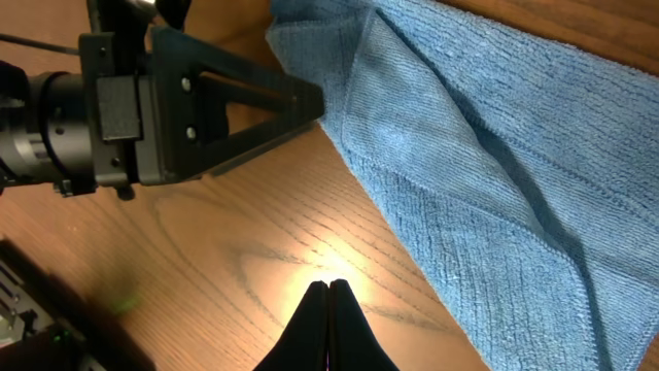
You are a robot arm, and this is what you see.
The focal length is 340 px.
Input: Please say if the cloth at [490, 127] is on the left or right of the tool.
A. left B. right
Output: B
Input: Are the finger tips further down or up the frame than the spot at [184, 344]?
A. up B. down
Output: A
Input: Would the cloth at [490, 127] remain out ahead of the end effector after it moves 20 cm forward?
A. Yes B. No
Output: B
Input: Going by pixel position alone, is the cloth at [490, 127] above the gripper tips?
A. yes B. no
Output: A
